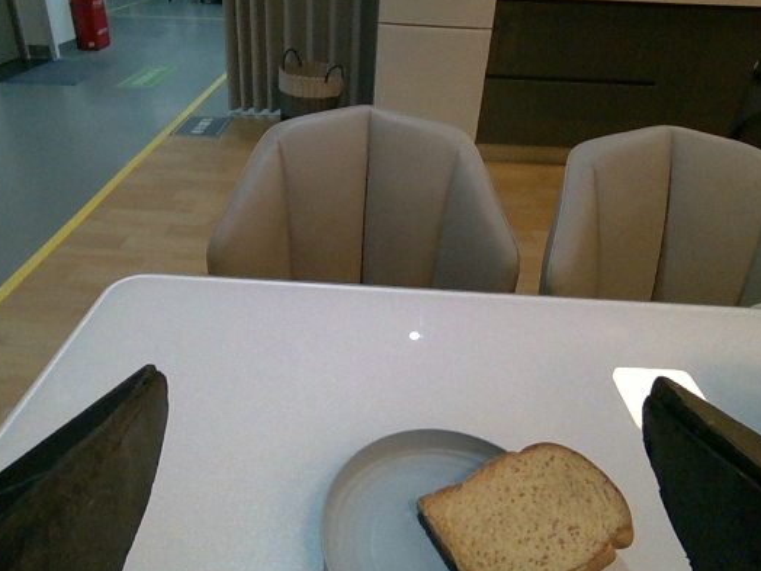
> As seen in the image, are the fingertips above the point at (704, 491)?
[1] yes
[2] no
1
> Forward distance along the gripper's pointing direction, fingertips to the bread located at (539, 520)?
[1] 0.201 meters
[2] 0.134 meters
1
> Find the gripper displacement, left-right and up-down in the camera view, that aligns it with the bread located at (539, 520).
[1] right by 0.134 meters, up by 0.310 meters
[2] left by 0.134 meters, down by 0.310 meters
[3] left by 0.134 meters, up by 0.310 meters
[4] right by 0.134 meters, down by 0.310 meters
4
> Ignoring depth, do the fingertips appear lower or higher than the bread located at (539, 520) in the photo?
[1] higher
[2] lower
1
